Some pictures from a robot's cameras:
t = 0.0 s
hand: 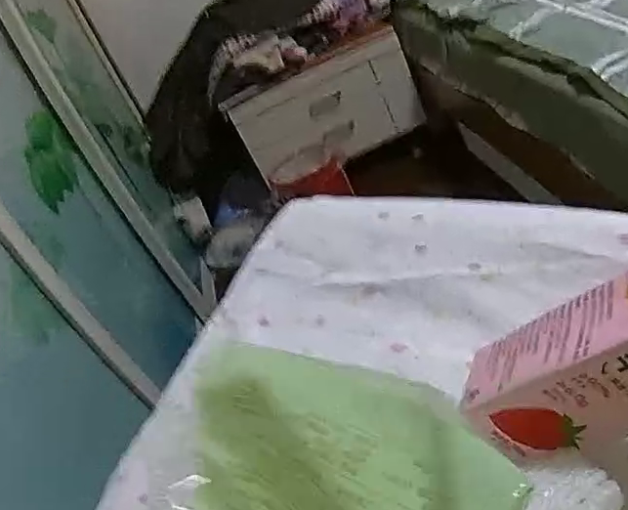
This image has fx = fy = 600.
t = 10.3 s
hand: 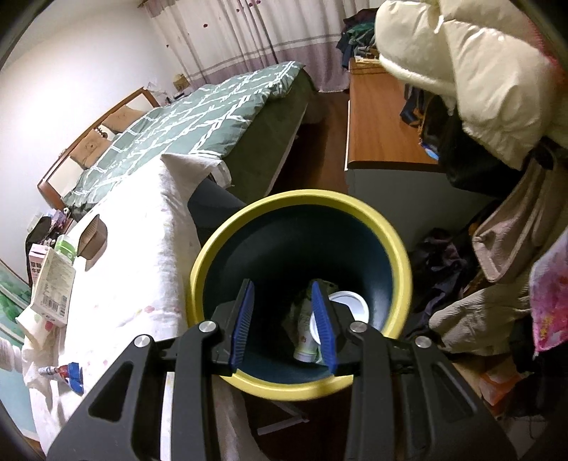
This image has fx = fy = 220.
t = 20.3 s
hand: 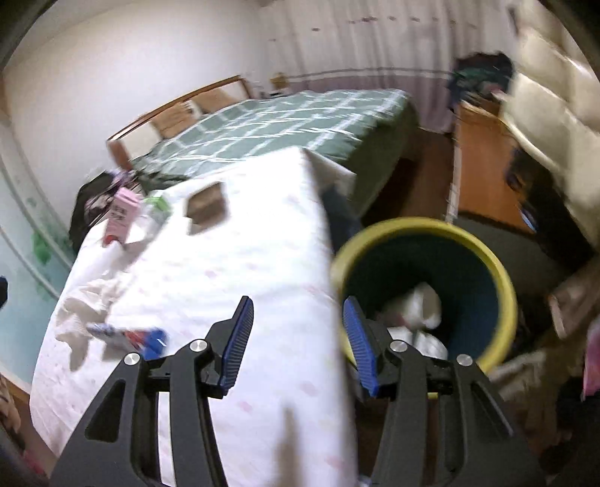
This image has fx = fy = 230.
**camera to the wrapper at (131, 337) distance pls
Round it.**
around 18 centimeters

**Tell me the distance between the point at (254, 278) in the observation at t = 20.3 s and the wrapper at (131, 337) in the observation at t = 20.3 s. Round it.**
around 15 centimeters

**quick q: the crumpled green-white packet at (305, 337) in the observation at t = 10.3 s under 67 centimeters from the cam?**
yes

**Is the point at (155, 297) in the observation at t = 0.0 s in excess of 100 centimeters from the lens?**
yes

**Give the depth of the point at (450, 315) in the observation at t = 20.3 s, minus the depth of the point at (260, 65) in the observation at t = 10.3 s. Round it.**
-192 centimeters

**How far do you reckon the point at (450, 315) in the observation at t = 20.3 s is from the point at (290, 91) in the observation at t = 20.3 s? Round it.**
around 359 centimeters

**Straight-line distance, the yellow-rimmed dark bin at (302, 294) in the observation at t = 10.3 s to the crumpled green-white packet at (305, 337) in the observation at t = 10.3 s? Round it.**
around 8 centimeters

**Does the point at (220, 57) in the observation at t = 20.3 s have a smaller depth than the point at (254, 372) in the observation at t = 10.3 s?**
no

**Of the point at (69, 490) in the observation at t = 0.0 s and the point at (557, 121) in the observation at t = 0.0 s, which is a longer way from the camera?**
the point at (557, 121) in the observation at t = 0.0 s

